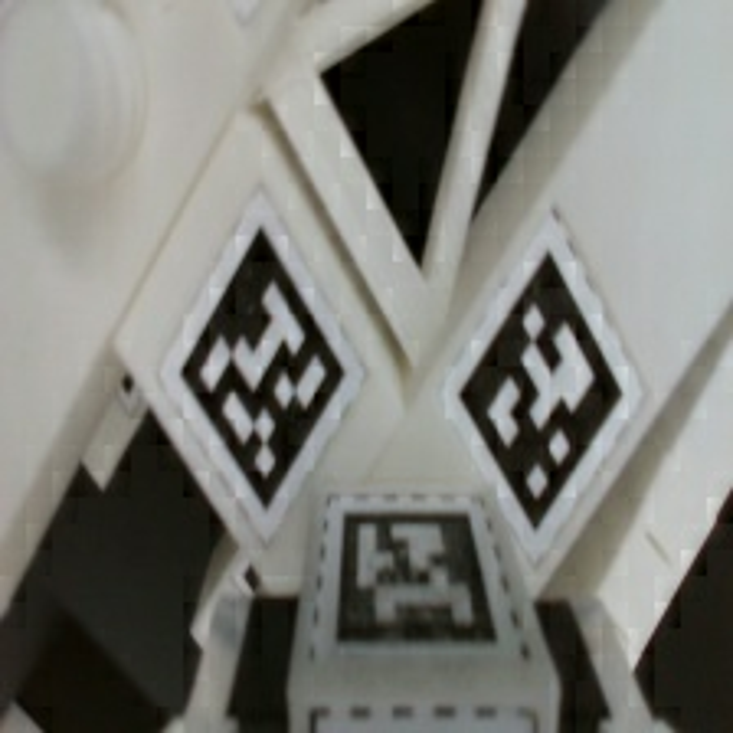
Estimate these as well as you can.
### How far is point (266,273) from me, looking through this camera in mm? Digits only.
84

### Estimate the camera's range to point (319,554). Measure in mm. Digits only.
71

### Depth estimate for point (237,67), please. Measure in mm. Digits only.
80

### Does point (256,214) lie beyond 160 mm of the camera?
no

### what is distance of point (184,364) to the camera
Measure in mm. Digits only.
87

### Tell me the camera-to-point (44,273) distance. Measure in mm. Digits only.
84

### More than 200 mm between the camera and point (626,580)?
no

